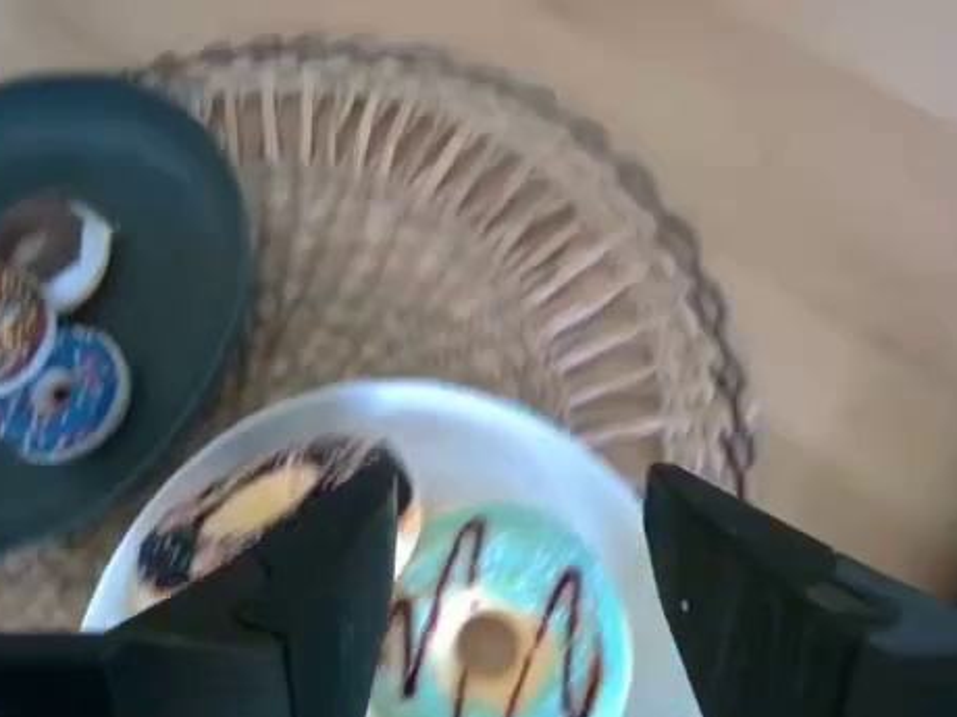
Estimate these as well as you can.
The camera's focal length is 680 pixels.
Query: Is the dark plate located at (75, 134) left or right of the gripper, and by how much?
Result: left: 0.177 m
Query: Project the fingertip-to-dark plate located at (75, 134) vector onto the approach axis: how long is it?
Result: 0.203 m
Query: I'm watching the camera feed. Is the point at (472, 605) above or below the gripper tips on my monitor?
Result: below
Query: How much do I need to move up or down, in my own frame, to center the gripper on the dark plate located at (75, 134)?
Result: up: 0.052 m
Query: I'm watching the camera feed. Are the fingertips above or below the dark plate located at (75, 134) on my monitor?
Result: below
